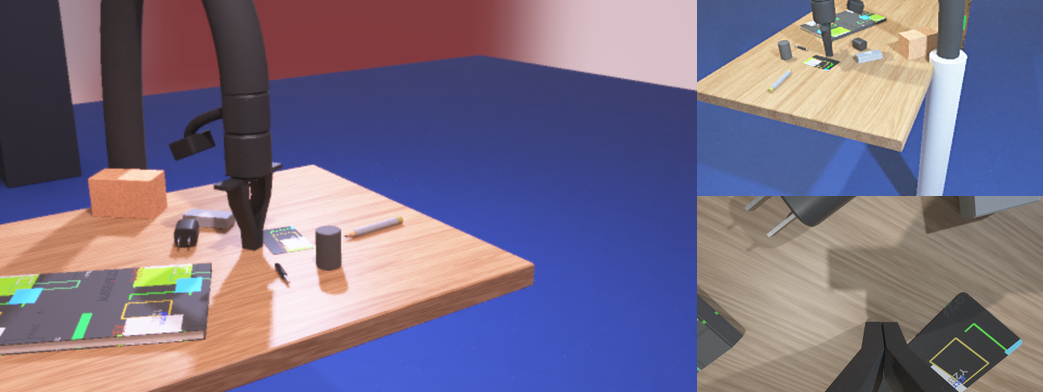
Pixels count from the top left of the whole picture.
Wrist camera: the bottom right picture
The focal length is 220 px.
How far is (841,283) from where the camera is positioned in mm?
120

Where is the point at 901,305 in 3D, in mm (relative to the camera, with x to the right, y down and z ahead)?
(18, 7, 126)

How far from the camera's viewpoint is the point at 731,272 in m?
0.12

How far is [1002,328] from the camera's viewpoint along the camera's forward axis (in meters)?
0.13

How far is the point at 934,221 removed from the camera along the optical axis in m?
0.11

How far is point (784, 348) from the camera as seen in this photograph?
13.6cm

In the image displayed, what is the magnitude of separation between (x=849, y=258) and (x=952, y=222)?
54 millimetres

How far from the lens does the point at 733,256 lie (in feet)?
0.38

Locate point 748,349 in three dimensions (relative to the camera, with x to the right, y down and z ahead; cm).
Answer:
(-7.4, 3.4, 13.6)

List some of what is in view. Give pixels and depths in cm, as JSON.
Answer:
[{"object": "card", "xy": [962, 343], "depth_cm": 13.4}]

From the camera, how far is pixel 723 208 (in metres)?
0.11

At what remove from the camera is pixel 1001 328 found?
130 mm
